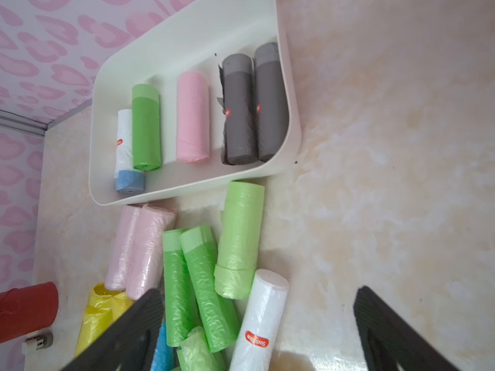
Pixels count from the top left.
If the gripper were to line up with the pink roll seen at <192, 102>, would it shift left or right? Answer: left
How far should the hand move laterally to line up with the grey roll seen at <272, 113>? Report lengths in cm. Roughly is fine. Answer: 2 to the right
Are my fingertips within 40 cm of the red label seen at <253, 339>? True or false? Answer: true
I want to point straight at the pink roll seen at <192, 102>. In my camera view, up or down? Answer: up
